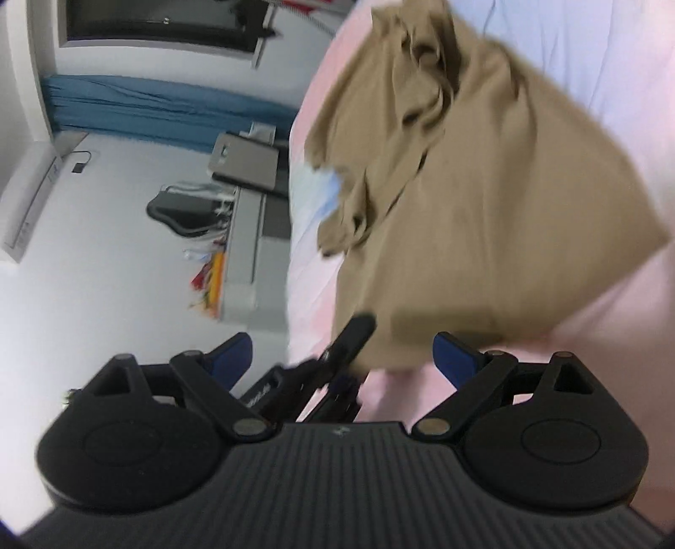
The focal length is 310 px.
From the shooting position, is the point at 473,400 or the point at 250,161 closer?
the point at 473,400

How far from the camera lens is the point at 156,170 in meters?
1.78

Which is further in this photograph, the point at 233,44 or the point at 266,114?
the point at 266,114

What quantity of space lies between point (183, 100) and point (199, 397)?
7.039 ft

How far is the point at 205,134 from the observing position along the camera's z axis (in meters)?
1.90

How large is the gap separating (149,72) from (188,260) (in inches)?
49.57

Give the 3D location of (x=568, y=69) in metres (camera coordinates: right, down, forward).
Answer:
(0.132, -0.115, 0.122)

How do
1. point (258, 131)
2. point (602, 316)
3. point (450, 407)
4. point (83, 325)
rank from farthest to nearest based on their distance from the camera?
point (258, 131) > point (83, 325) > point (602, 316) > point (450, 407)

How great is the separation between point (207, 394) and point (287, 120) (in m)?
2.14

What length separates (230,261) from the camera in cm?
131.9

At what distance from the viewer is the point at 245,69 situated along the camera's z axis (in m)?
1.59

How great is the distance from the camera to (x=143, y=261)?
150.8 cm

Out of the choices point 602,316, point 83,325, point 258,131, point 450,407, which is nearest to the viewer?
point 450,407

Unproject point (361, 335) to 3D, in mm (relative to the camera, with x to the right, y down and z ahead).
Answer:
(12, 47, 211)

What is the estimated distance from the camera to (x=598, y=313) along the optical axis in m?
0.12

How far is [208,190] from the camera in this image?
1892 millimetres

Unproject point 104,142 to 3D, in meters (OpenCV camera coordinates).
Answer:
(-1.708, -0.875, 1.641)

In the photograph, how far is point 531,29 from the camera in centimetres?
13.9

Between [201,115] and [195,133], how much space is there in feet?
0.52

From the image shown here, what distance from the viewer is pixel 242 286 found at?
1.30 meters

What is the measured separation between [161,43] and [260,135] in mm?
927

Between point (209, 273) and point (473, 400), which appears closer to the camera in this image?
point (473, 400)

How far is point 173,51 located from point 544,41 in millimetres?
2034
